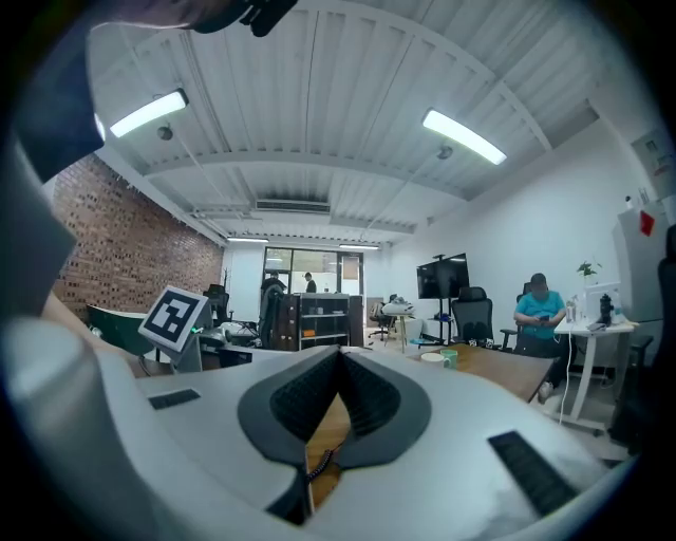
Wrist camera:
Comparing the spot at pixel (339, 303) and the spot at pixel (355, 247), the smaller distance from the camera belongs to the spot at pixel (339, 303).
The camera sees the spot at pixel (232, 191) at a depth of 2.55 m.
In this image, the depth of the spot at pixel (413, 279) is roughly 3.79 m.
